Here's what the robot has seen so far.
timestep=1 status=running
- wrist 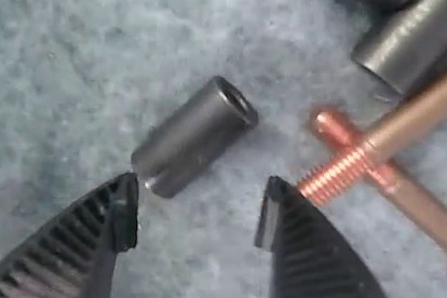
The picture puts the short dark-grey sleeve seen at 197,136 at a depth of 5.3 inches.
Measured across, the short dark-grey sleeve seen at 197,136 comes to 0.7 inches.
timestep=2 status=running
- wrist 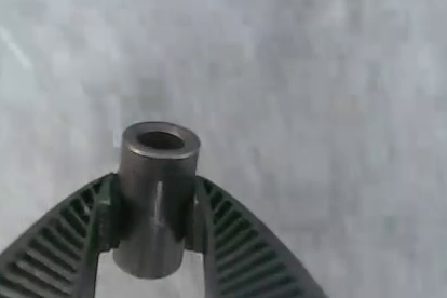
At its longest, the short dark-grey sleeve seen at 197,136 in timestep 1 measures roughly 1.5 inches.
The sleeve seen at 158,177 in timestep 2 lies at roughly 4.3 inches from the camera.
